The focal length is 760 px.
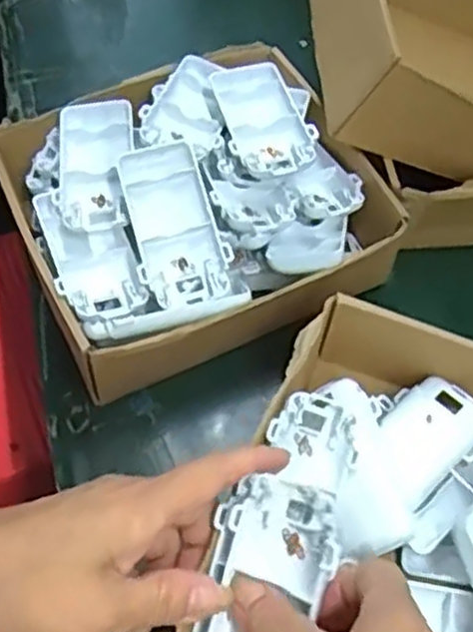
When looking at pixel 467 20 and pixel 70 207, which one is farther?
pixel 467 20

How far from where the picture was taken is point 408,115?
17.11 inches

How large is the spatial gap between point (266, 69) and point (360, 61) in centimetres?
7.4

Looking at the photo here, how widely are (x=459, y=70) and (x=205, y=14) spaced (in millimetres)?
226

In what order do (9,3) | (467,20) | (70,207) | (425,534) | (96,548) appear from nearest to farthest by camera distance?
(96,548) < (425,534) < (70,207) < (467,20) < (9,3)

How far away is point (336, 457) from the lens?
400 mm

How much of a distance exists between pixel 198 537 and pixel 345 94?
0.846 ft

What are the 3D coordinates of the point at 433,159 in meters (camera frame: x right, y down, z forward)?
(0.123, -0.098, 0.464)

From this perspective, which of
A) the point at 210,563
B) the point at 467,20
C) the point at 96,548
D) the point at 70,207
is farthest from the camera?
the point at 467,20

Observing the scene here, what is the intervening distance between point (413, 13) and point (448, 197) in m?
0.166

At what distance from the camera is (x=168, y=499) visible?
325mm

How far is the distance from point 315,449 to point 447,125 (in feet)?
0.672

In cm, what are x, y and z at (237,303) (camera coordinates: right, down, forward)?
(0.1, -0.7, 41.6)

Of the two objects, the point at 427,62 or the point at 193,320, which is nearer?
the point at 193,320

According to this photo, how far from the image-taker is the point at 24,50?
23.91 inches

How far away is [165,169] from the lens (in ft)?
1.407

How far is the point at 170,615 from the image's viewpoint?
0.323 metres

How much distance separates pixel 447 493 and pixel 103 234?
23.9cm

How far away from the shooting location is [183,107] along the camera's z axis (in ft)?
1.554

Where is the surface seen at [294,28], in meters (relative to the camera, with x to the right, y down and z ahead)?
(0.051, -0.250, 0.639)

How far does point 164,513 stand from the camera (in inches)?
12.66

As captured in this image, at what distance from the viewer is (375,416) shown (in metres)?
0.417
